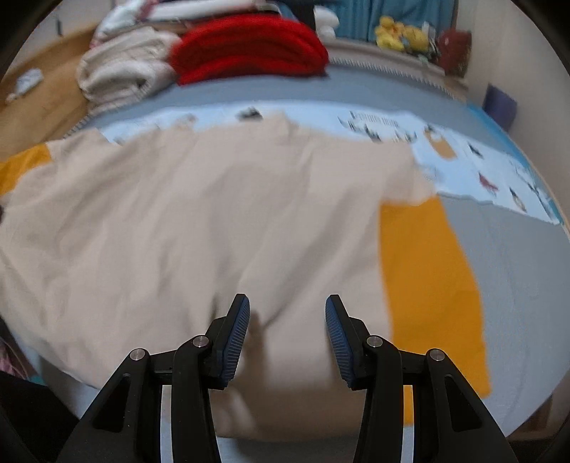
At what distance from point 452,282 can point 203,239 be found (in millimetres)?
277

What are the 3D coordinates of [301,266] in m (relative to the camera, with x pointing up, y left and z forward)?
(-0.022, -0.015, 0.197)

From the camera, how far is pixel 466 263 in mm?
203

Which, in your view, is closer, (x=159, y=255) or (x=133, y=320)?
(x=133, y=320)

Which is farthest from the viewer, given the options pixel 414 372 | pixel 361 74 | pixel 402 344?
pixel 361 74

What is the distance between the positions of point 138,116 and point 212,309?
718 millimetres

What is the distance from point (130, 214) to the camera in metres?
0.237

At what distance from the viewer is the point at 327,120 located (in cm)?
41.6

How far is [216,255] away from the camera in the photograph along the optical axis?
205mm

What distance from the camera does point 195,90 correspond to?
59.0 centimetres

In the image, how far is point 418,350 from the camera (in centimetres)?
15.3

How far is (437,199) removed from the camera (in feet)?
0.866

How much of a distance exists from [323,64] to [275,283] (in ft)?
2.576

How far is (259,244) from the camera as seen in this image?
0.212m

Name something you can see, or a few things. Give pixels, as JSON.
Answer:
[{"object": "cream garment", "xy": [199, 220]}]

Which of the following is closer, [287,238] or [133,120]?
[287,238]

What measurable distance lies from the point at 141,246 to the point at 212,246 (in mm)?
90

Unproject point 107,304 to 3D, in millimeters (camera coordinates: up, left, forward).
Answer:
(-67, 190, 171)
